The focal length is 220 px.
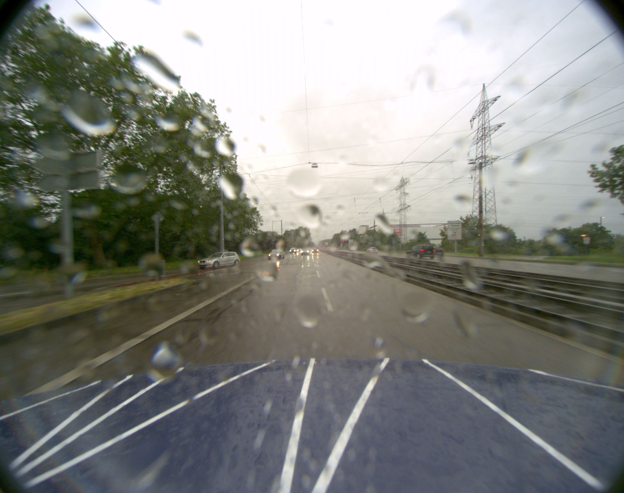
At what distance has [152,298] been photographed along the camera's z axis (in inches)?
307

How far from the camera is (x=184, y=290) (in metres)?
9.15

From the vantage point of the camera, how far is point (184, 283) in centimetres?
1020

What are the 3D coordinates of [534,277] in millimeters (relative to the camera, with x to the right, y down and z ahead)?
(10285, 1312, 10205)

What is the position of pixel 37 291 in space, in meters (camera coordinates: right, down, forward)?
(-12.73, 1.96, 10.13)

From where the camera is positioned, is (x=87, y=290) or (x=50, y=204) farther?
(x=50, y=204)

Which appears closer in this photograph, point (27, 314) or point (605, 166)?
point (27, 314)

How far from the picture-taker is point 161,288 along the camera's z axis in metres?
8.88

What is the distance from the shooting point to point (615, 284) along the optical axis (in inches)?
342

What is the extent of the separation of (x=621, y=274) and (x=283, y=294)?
1837 centimetres

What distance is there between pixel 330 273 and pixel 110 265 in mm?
20310

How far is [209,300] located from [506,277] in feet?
43.4

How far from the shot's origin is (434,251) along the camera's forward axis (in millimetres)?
23256

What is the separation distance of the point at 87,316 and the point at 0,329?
49.8 inches

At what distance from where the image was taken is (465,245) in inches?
1820

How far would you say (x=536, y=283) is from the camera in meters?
9.25

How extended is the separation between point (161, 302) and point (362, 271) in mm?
10417

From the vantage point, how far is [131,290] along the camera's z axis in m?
8.58

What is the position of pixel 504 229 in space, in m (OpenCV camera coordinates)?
(32.11, -3.35, 36.82)

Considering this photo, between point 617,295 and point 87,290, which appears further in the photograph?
point 87,290

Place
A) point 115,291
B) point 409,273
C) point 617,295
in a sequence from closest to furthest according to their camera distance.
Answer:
1. point 617,295
2. point 115,291
3. point 409,273

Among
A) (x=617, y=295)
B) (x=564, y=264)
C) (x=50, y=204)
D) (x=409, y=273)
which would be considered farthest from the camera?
(x=564, y=264)

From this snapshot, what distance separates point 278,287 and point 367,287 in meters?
3.67
